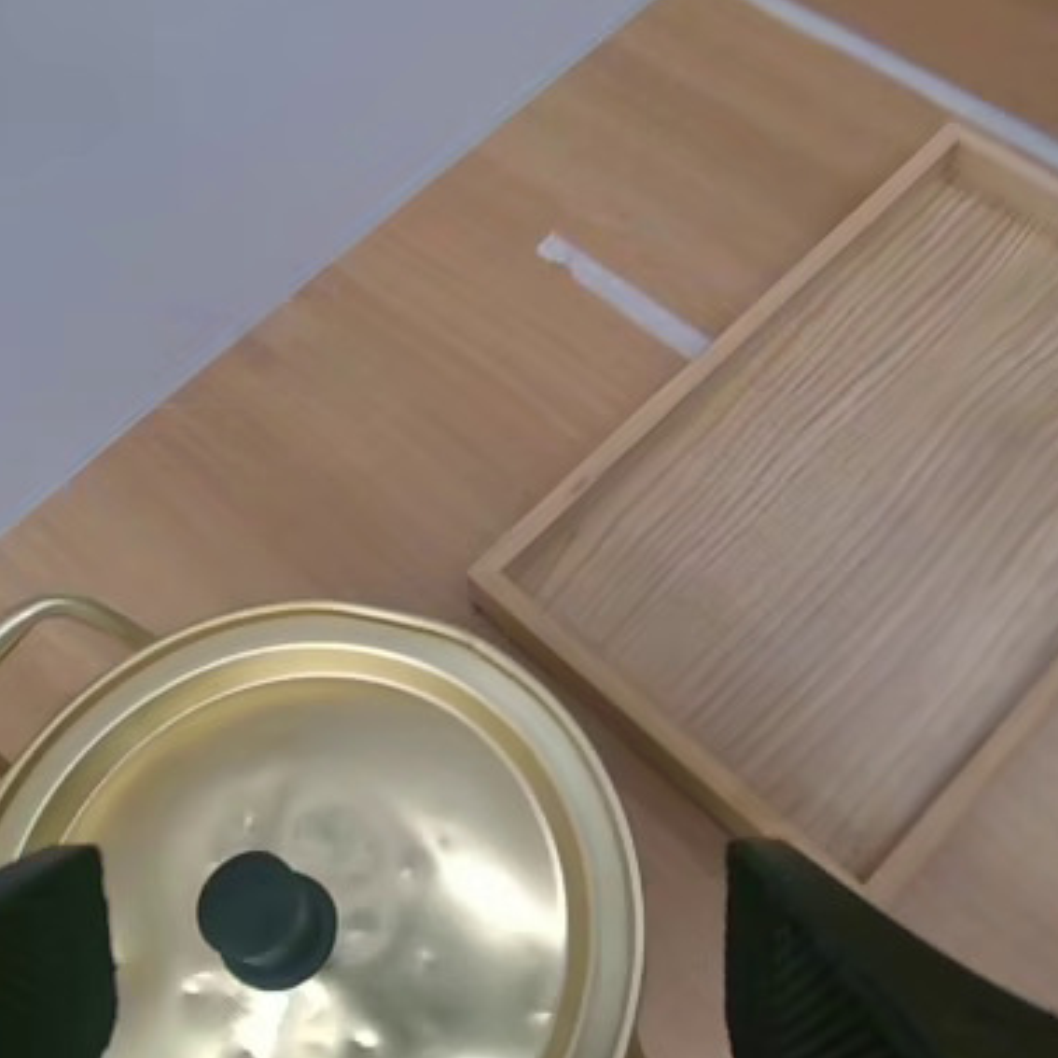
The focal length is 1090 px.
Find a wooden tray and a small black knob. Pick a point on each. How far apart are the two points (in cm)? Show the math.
Wooden tray: at (843, 558), depth ~ 35.6 cm
Small black knob: at (267, 916), depth ~ 23.2 cm
Gap across the image ~ 17.9 cm
Depth gap = 35.6 - 23.2 = 12.4 cm
Straight-line distance = sqrt(gap across the image**2 + depth gap**2) = sqrt(17.9**2 + 12.4**2) = 21.8 cm
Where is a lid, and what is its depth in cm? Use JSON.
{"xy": [359, 832], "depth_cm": 26.4}
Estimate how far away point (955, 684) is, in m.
0.337
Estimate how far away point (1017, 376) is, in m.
0.379
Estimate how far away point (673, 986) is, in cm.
31.6
